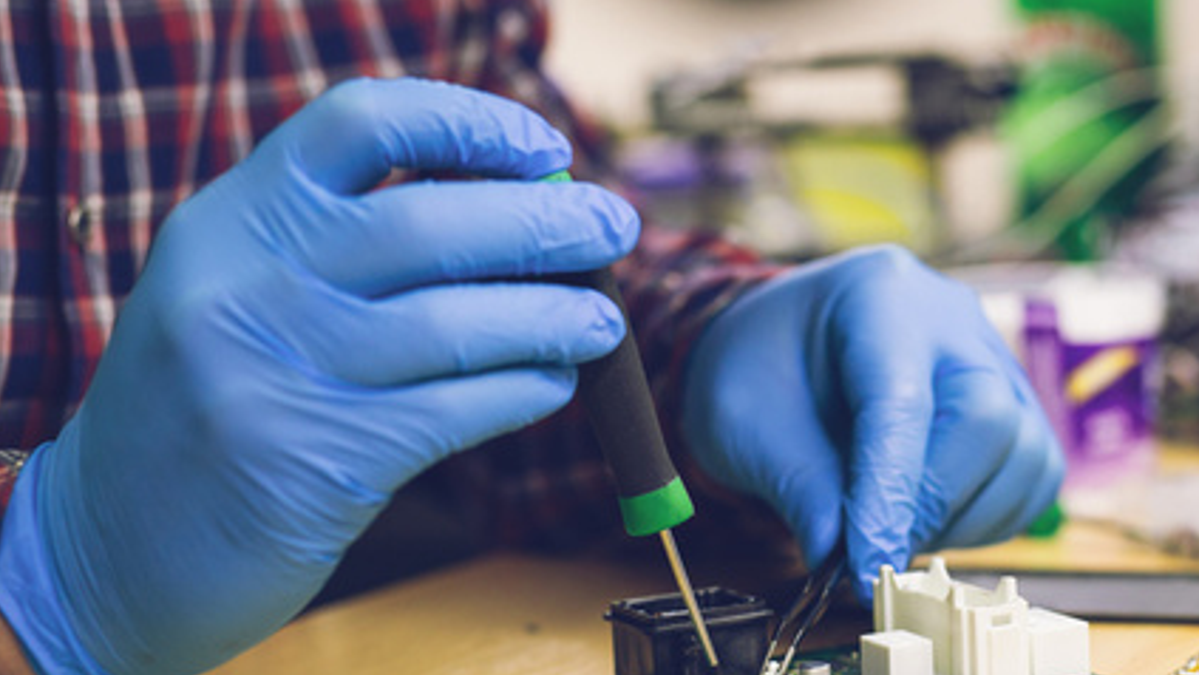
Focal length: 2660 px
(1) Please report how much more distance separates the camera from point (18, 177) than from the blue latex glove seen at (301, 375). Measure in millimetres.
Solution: 180 mm.
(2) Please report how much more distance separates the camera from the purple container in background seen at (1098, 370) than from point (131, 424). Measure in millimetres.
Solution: 268 mm.
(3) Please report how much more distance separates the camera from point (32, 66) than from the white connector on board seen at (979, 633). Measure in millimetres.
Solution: 191 mm.
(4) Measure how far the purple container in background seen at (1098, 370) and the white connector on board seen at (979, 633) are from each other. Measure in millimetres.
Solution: 291 mm.
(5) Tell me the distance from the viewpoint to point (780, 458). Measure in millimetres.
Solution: 750 mm.
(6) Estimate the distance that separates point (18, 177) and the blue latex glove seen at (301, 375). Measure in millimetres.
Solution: 226 mm.
